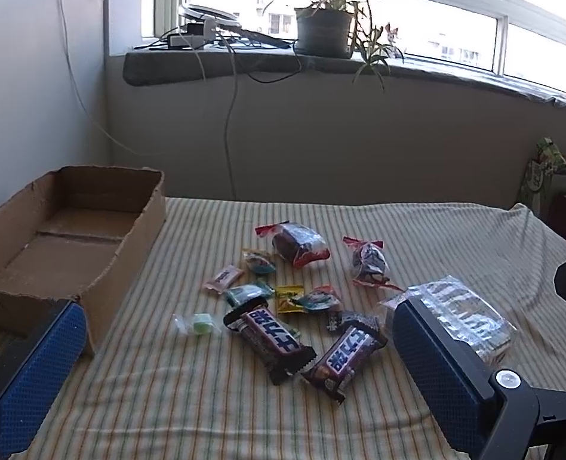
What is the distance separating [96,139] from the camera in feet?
2.328

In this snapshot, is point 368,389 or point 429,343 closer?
point 429,343

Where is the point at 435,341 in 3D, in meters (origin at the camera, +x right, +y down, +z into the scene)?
(0.039, 0.028, 0.084)

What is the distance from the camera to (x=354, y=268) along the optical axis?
0.398 metres

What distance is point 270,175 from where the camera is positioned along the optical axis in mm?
854

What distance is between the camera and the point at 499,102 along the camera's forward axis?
2.709 ft

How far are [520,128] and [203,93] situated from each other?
2.867 feet

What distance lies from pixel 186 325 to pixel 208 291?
0.187 feet

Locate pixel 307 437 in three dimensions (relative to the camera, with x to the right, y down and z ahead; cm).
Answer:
(2.0, 14.0, 22.1)

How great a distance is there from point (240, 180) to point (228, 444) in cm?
69.7

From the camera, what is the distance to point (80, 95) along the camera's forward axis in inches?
23.82

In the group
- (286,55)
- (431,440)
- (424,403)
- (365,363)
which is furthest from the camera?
(286,55)

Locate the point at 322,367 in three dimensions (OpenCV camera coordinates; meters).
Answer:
(0.031, 0.101, 0.255)

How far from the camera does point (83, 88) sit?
0.614 meters

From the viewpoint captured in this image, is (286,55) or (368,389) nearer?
(368,389)

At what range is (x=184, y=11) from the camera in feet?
3.486

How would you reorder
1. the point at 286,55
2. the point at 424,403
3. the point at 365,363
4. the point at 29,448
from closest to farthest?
the point at 29,448 → the point at 424,403 → the point at 365,363 → the point at 286,55

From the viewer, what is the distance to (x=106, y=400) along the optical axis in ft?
0.726

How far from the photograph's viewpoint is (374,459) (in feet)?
0.678

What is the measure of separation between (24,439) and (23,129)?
0.527m

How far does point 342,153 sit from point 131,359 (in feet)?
2.302

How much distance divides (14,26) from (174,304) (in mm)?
440

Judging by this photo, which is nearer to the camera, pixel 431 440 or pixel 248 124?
pixel 431 440
